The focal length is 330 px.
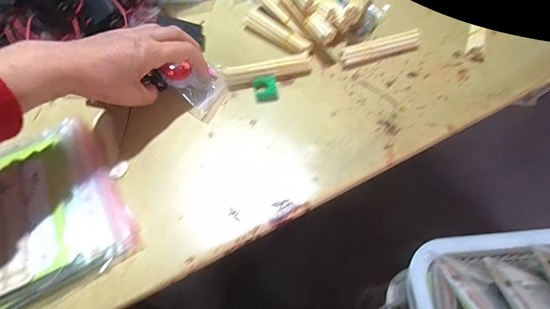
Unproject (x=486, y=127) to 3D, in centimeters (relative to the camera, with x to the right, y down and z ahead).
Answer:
(63.2, -7.9, 100.0)

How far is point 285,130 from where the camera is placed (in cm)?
36.5

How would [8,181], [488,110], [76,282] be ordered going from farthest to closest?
[488,110], [8,181], [76,282]

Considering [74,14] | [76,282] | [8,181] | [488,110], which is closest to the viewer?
[76,282]

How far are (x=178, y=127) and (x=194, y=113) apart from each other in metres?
0.024

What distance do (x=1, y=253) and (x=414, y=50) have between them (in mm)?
475

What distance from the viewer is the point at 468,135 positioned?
1.011 meters

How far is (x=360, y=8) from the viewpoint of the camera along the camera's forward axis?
1.290 feet

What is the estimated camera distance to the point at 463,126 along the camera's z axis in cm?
35.4

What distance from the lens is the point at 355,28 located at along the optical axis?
0.425m

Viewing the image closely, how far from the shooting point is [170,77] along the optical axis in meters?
0.376

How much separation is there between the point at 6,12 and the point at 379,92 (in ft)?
1.473

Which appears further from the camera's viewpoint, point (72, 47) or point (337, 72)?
point (337, 72)

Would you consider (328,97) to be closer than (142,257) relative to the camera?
No

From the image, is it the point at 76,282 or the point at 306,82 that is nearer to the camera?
the point at 76,282

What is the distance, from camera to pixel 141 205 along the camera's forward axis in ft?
1.067

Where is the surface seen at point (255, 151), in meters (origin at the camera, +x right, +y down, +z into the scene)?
(-0.021, -0.003, 0.353)

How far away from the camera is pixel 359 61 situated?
0.402 meters

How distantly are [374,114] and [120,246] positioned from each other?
11.26 inches

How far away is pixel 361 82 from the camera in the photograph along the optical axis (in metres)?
0.393

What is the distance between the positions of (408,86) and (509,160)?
32.24 inches

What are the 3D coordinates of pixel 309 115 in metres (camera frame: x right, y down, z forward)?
(0.039, -0.043, 0.372)

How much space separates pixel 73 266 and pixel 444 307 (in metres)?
0.361
